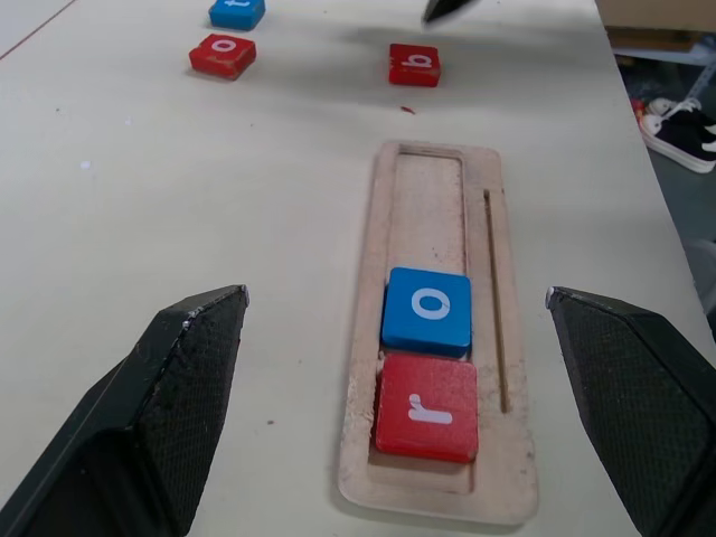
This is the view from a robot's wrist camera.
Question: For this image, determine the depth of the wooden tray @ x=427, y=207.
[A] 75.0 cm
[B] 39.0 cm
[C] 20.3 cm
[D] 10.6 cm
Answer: C

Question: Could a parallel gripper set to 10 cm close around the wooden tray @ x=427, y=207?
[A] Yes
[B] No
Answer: A

